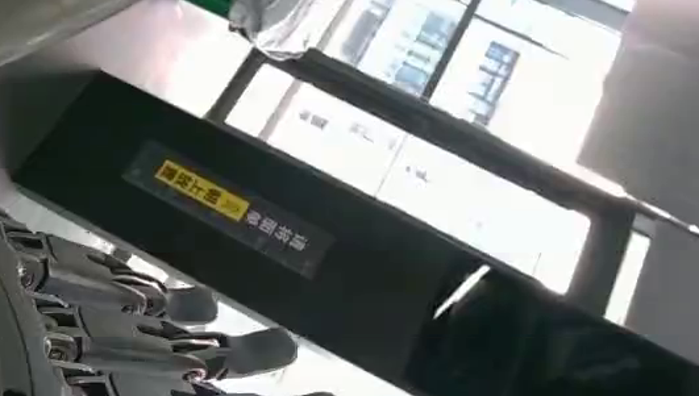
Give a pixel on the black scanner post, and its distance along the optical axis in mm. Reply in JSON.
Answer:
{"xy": [303, 251], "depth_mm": 517}

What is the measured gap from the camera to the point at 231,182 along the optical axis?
525 millimetres

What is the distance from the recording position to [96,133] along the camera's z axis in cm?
51.9

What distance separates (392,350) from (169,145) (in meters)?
0.279

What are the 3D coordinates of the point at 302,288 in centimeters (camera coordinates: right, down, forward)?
(-4.3, 8.1, 50.6)

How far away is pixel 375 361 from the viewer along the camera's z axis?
0.497 meters

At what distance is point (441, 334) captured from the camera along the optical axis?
0.515 m

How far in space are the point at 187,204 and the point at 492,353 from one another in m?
0.303

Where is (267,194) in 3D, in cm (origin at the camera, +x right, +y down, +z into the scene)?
(-7.7, -0.4, 52.8)

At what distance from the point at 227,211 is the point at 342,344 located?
158 mm

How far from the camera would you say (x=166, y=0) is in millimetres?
680

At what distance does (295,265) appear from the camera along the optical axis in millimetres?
512

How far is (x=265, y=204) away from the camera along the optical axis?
52.4cm

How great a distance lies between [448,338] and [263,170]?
226 mm

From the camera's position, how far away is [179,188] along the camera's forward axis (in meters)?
0.515
